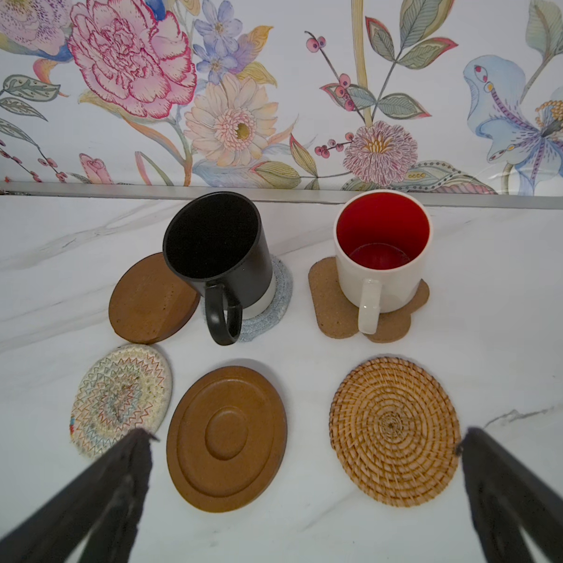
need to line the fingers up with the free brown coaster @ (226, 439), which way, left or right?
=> Left for the free brown coaster @ (226, 439).
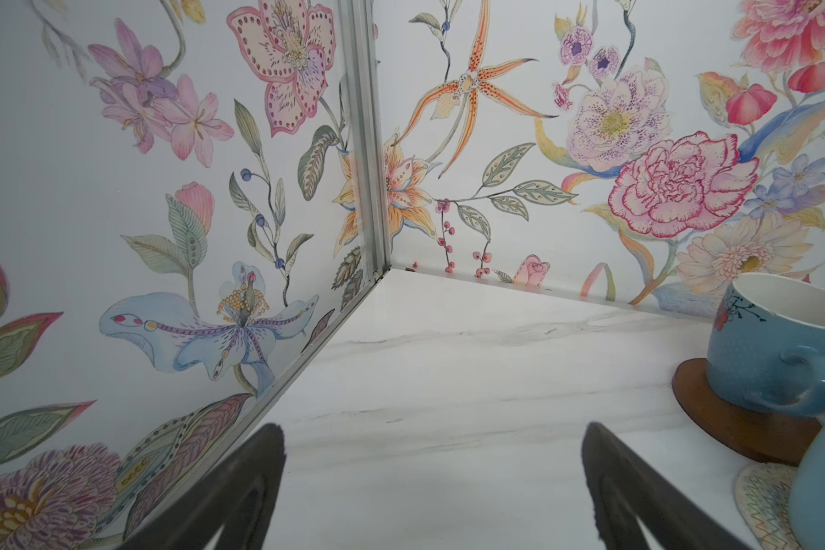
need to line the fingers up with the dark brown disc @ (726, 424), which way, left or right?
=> Right for the dark brown disc @ (726, 424).
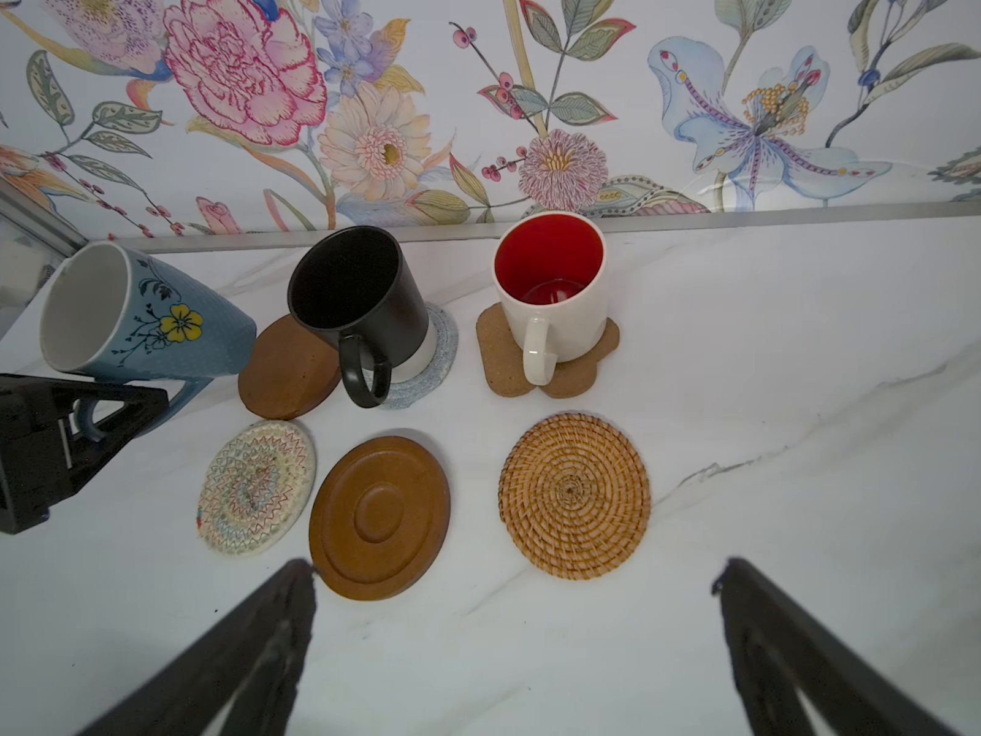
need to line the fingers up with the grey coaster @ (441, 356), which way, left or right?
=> Left for the grey coaster @ (441, 356).
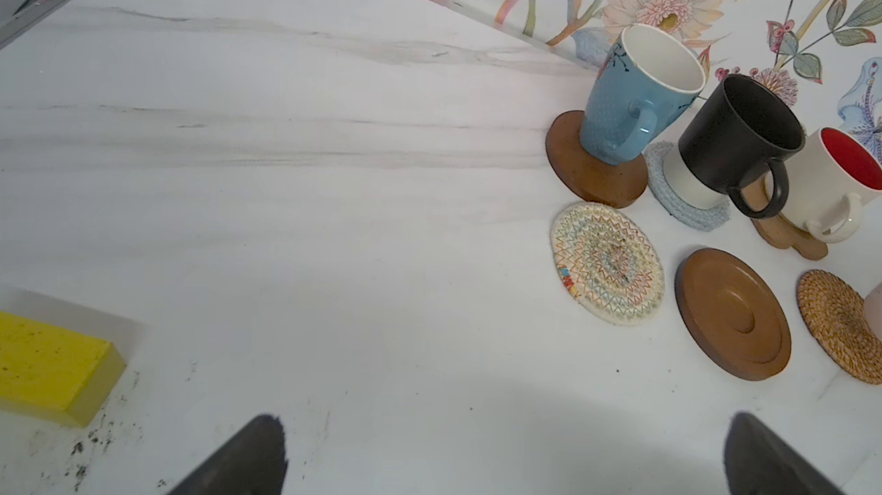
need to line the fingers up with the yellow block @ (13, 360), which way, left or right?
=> Left for the yellow block @ (13, 360).
